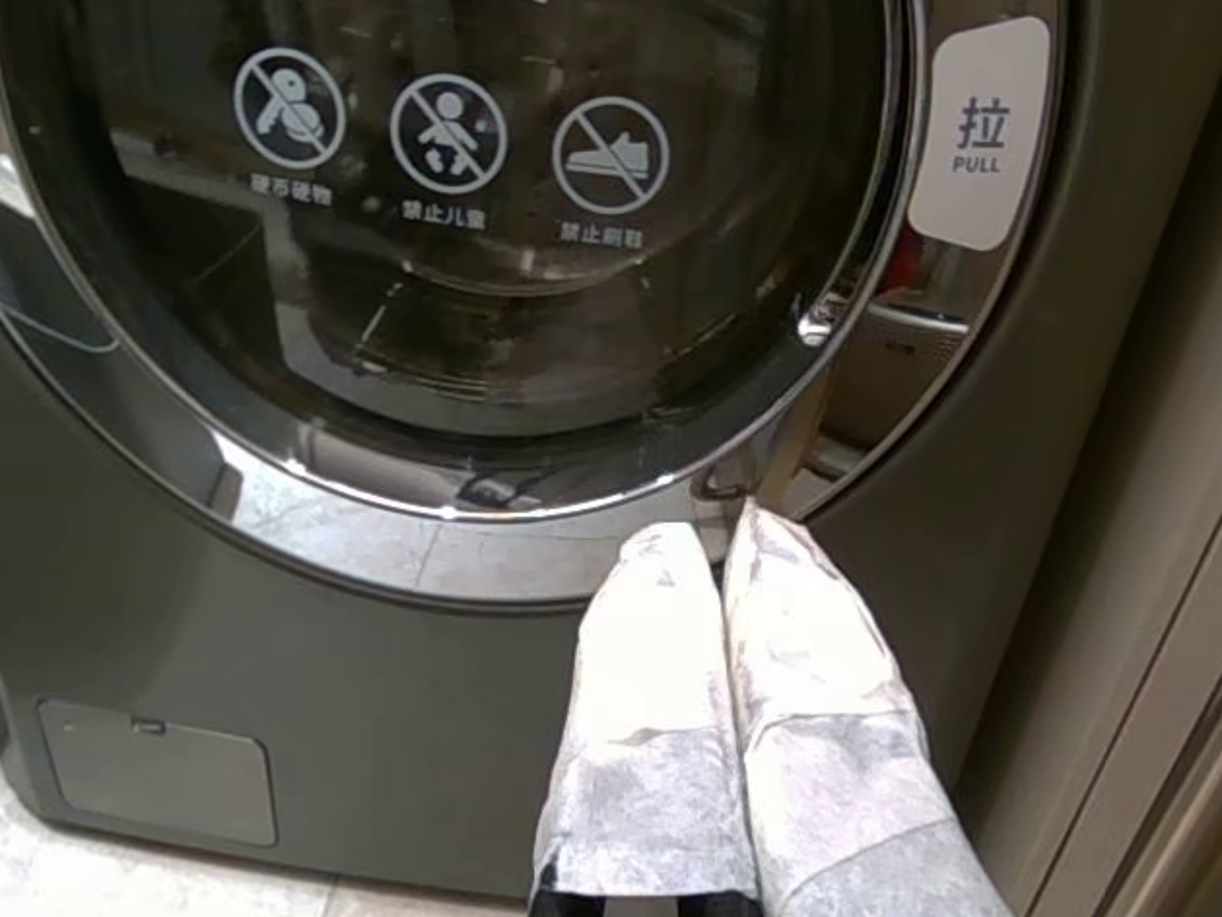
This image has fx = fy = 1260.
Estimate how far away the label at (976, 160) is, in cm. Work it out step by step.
Real size ≈ 9.6 cm
Endpoints: (962, 245), (1000, 21)
Apparent size = √((1000 - 962)² + (245 - 21)²) = 227 px
Distance = focal length × real size / apparent size = 1260 × 9.6 / 227 = 53.3 cm
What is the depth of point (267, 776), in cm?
85.1
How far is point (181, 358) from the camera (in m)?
0.661
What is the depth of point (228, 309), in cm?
65.3
